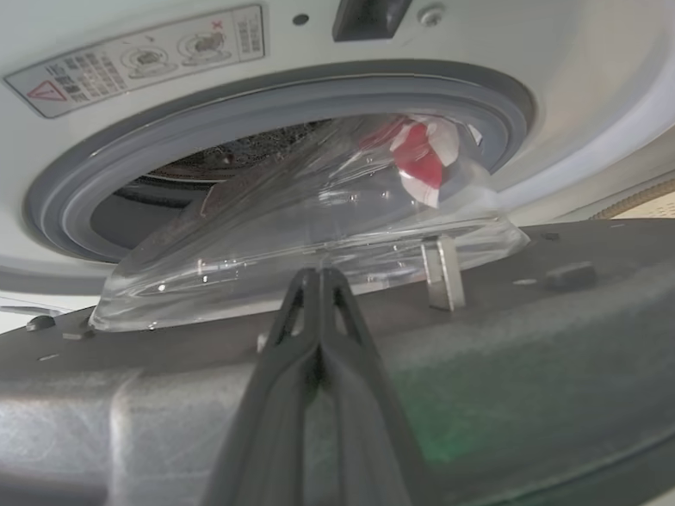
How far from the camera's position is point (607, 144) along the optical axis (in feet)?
0.848

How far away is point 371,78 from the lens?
0.149 metres

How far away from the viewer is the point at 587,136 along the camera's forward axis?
0.245 meters

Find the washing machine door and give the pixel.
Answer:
(527, 348)

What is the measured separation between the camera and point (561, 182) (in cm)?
32.1

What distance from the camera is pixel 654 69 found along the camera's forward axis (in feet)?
0.562

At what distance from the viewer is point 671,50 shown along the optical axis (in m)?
0.157
